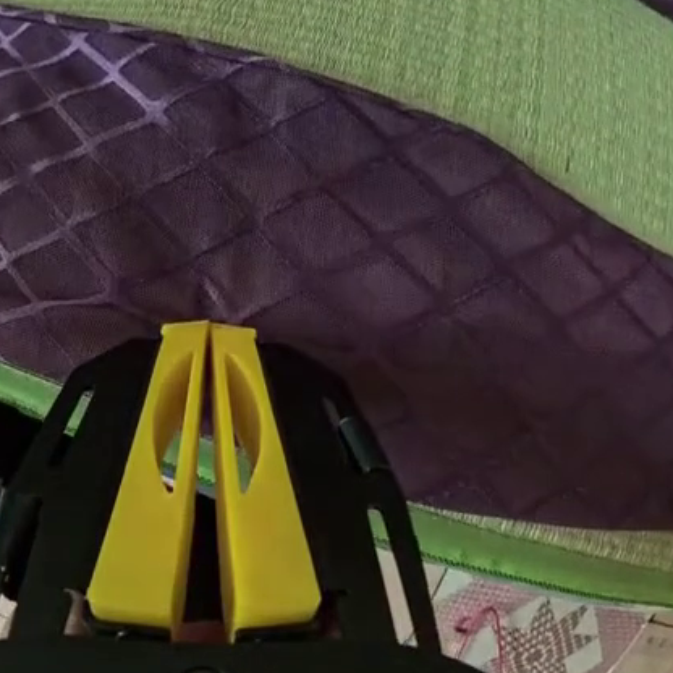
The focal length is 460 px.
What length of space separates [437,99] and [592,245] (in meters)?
0.094

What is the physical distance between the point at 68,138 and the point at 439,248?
0.546ft

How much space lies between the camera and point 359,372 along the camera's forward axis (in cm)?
18.0

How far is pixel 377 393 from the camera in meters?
0.181

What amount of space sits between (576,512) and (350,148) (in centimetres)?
18.9

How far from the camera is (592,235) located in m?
0.195

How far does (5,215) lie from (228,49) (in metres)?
0.127

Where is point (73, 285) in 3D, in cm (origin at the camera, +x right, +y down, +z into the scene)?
(-10.7, -2.2, 16.5)

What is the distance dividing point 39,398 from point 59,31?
18.4cm

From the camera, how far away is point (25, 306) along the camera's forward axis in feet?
0.530

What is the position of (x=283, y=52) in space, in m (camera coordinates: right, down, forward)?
(-0.017, -0.130, 0.187)

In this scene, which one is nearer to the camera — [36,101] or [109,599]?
[109,599]

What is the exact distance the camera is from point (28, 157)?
0.164m

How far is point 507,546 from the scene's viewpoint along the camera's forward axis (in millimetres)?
195

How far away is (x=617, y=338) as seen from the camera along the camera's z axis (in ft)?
0.632

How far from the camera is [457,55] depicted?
196mm

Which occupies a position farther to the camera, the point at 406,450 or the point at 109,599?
the point at 406,450

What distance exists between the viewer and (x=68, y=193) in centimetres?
16.6

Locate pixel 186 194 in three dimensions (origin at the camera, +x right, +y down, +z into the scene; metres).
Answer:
(-0.059, -0.058, 0.173)

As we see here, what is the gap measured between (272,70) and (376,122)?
0.050 m
